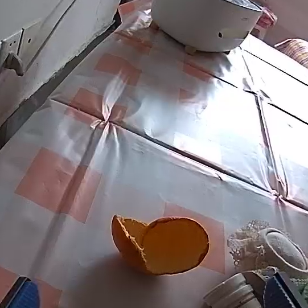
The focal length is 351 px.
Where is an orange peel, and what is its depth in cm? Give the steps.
Position in the image: (161, 245)
Endpoints: (114, 244), (209, 247)
Apparent span = √((209 − 114)² + (247 − 244)²) = 95 px
Real span ≈ 6.3 cm
Distance from the camera = focal length × real span ÷ apparent span = 351 × 6.3 ÷ 95 = 23.3 cm
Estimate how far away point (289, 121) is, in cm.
54.6
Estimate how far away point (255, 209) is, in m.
0.34
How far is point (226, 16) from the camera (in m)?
0.53
